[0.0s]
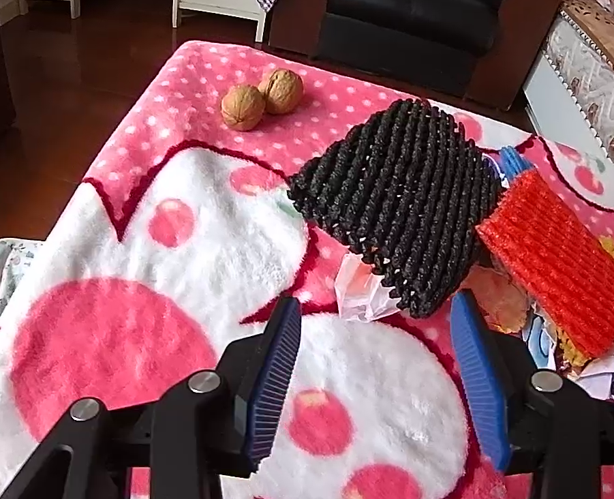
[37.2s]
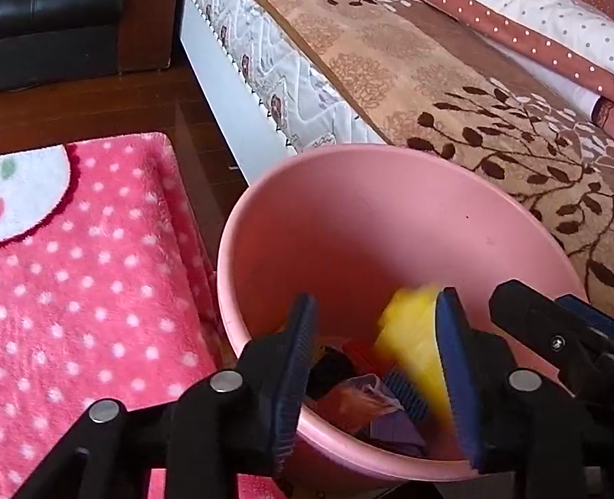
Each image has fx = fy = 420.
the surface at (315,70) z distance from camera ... 52.7 cm
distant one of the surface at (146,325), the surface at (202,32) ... the surface at (202,32)
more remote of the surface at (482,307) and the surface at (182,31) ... the surface at (182,31)
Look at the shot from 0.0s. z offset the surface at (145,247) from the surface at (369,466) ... 5.5 cm
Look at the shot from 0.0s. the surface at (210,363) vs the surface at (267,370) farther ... the surface at (210,363)
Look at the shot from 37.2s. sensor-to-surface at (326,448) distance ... 15.4 cm
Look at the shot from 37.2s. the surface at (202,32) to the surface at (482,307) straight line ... 96.8 cm
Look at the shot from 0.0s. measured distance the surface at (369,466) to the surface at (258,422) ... 11.7 cm
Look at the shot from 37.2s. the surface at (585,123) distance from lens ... 43.7 cm
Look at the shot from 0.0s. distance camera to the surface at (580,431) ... 5.8 cm
